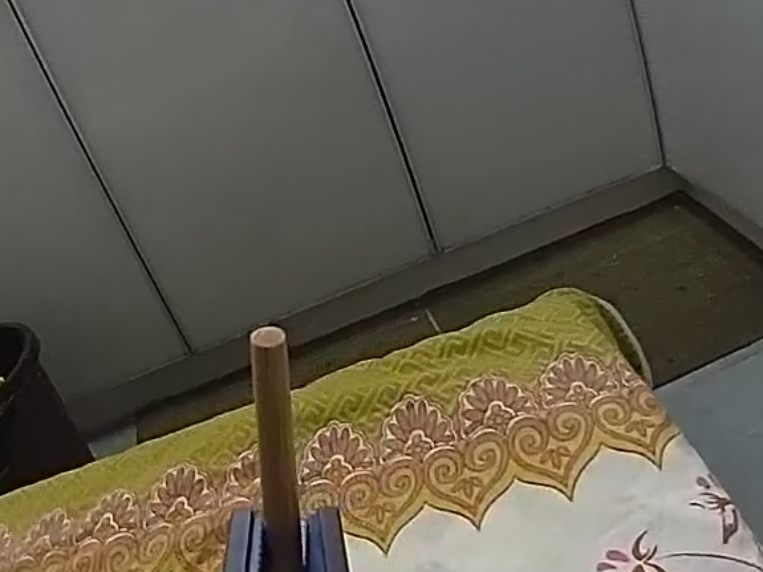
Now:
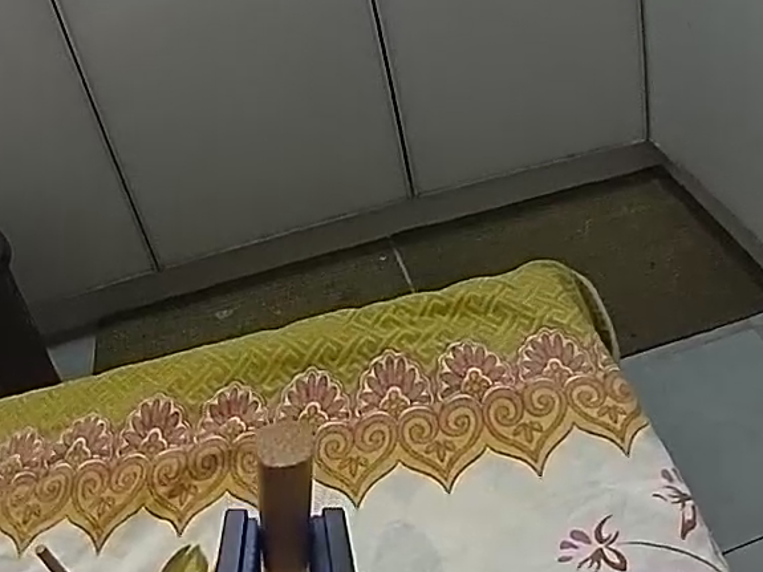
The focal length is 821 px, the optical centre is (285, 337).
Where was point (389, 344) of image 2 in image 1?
[408, 388]
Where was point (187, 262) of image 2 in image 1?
[220, 343]
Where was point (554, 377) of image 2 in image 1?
[577, 400]
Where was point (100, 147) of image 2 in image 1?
[119, 236]
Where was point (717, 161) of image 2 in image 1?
[733, 173]
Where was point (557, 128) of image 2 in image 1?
[572, 165]
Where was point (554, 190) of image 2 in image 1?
[577, 229]
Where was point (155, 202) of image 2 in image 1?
[180, 285]
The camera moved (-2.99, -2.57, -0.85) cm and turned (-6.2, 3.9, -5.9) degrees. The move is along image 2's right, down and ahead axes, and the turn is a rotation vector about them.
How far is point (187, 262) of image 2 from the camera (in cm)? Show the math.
Same point in image 1: (220, 343)
Lens distortion: small
Without the rotation = (220, 343) rotated by (6.2, -3.9, 5.9) degrees = (167, 244)
Parallax in x = 167 − 187 = -20 px
Pixels from centre = 167 − 285 = -118 px
Depth = (focal length × move right − pixels from centre × move ahead) ÷ parallax = (821 × (-2.99) − (-118) × (-0.85)) ÷ (-20) = (-2454.79 − 100.3) ÷ (-20) = -2555.09 ÷ (-20) = 127.8 cm
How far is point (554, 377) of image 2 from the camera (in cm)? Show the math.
Same point in image 1: (577, 400)
Lens distortion: too large to triangulate
Estimated depth ≈ 56.7 cm
